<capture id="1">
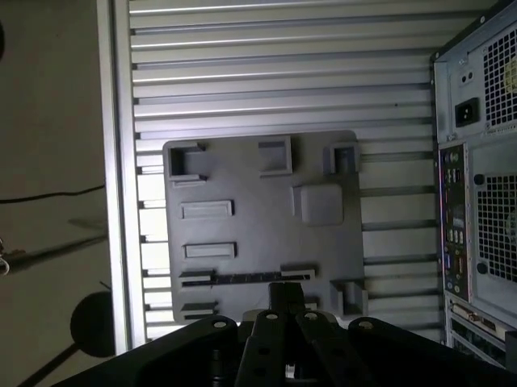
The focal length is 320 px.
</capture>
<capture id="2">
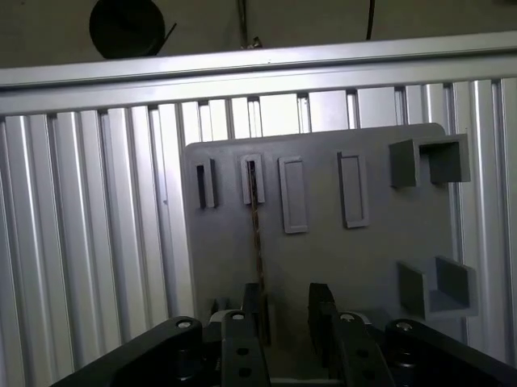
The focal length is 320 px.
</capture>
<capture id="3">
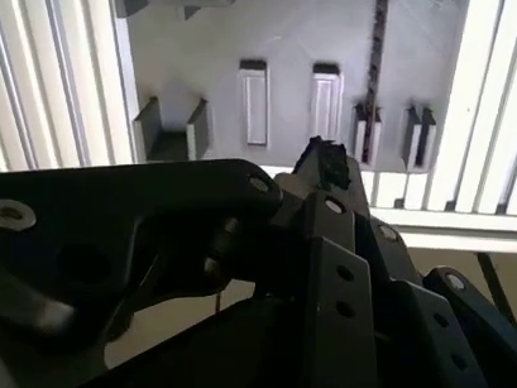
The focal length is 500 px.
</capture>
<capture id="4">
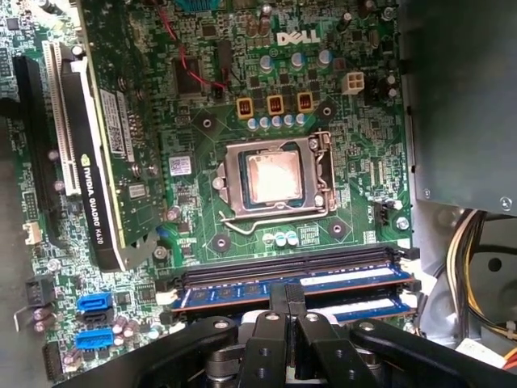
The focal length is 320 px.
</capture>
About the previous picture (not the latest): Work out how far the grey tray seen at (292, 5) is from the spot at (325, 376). 27.4 cm.
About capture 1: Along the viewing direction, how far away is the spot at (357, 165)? 32.1 cm.
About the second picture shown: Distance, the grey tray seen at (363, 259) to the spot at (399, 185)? 6.4 cm.
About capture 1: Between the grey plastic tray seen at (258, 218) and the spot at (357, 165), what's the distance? 11.9 cm.
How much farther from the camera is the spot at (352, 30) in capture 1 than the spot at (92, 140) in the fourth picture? 23.4 cm.
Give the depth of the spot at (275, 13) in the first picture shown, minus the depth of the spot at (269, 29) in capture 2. -67.6 cm.
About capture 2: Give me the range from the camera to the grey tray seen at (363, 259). 25.1 cm.
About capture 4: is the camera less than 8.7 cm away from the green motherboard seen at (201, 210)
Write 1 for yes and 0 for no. 0
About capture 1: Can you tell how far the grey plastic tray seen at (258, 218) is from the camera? 35.6 cm.
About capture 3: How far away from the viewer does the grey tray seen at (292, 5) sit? 30.2 cm.
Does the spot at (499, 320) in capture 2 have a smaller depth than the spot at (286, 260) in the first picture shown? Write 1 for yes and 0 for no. 1
